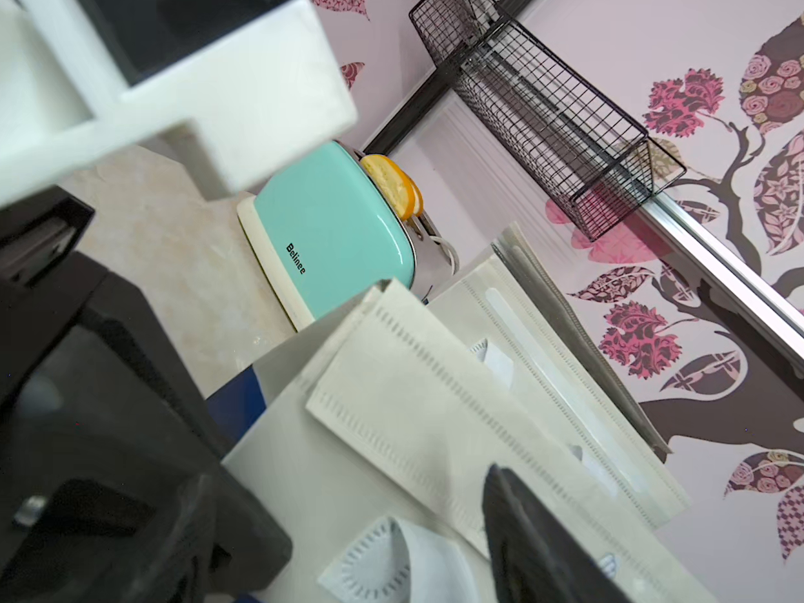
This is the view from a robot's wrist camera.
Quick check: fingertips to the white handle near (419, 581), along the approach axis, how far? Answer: 5 millimeters.
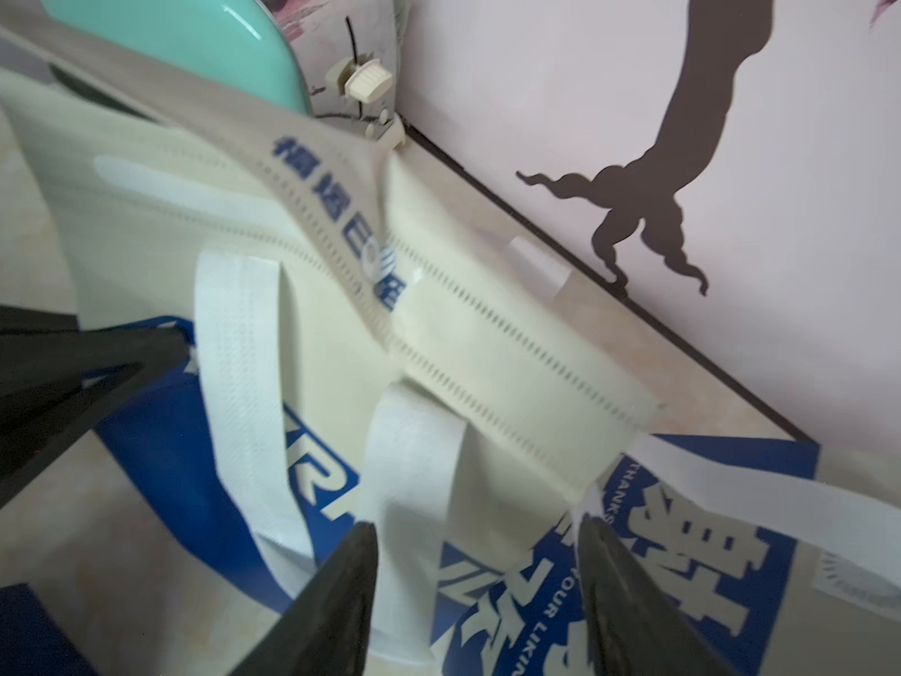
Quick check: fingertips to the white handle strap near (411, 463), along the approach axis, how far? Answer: 14 millimeters.
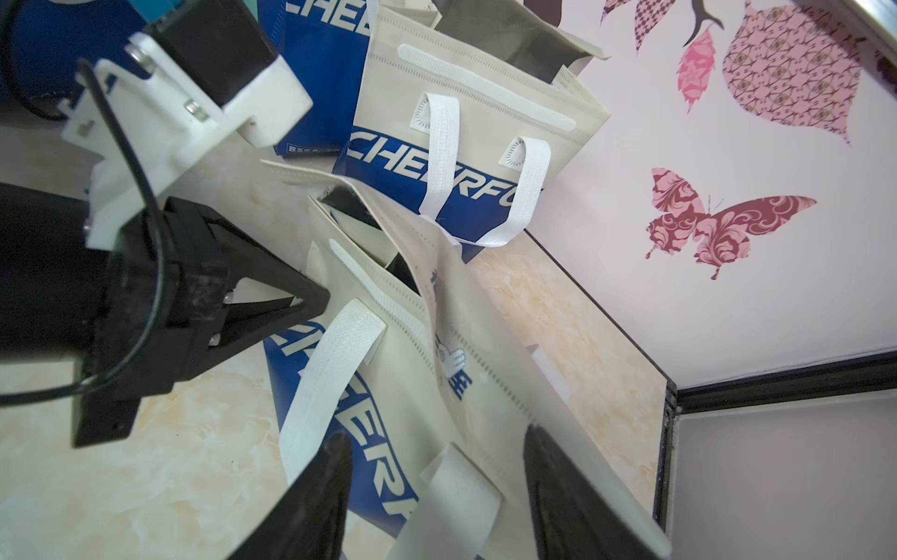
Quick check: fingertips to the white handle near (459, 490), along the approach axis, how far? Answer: 10 millimeters.
